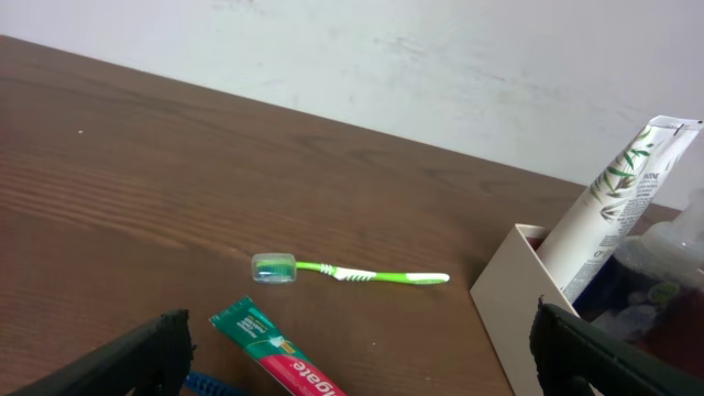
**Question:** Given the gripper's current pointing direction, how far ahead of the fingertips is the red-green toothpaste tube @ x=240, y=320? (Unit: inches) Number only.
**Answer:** 4.8

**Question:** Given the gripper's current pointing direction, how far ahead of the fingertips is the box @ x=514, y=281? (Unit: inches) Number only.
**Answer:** 6.5

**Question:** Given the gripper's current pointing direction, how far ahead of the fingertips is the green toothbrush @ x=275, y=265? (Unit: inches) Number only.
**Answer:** 7.1

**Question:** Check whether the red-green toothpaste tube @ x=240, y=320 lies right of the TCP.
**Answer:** No

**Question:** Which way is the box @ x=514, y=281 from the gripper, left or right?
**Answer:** right

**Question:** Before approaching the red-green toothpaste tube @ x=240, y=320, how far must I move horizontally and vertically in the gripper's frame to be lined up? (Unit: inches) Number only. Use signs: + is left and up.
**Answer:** (+3.3, -4.7)

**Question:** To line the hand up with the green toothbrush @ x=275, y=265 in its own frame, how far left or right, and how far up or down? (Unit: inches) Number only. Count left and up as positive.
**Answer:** (+2.7, -4.5)

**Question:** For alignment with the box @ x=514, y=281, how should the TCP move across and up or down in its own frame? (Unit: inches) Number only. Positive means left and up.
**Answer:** (-5.2, -4.7)

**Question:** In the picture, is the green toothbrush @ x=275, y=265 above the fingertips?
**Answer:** Yes

